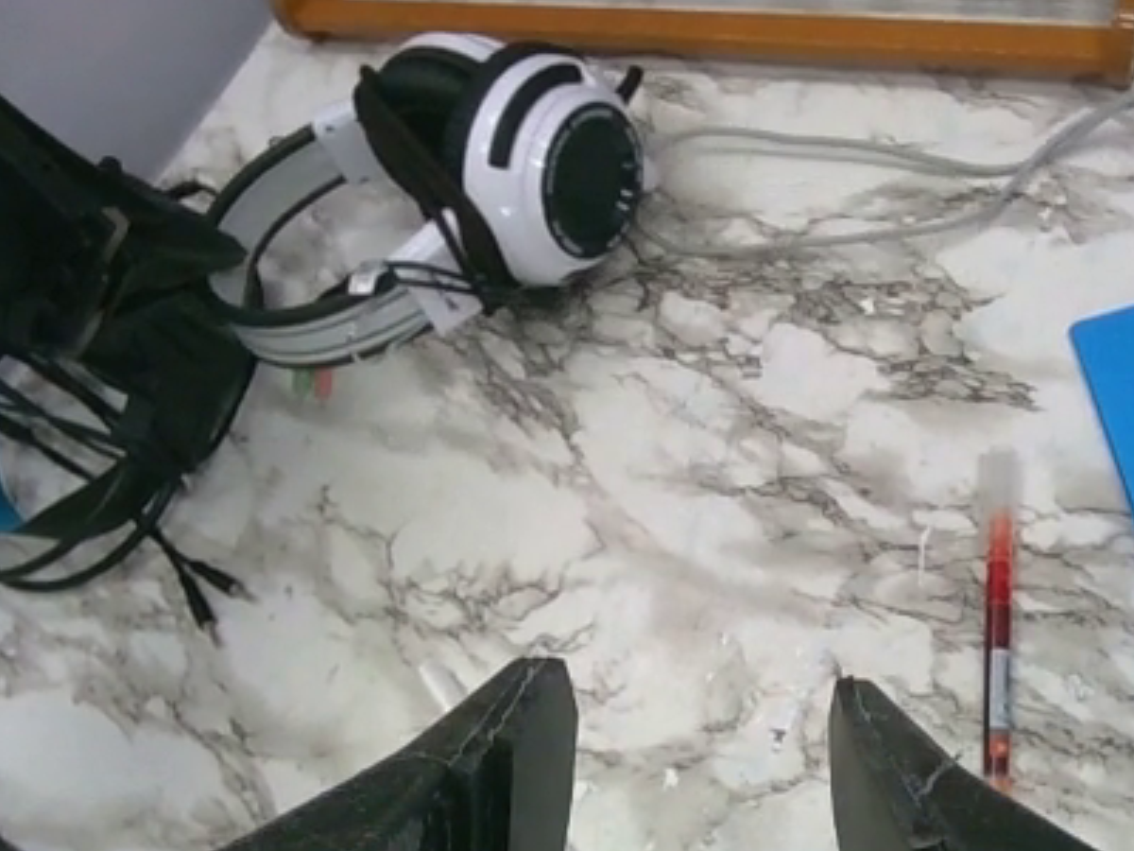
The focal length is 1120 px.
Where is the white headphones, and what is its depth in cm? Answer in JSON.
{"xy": [511, 143], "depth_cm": 45.6}
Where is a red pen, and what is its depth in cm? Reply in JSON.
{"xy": [996, 466], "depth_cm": 45.2}
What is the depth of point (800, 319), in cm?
50.4
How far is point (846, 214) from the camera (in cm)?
51.7
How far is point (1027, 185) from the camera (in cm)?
49.5
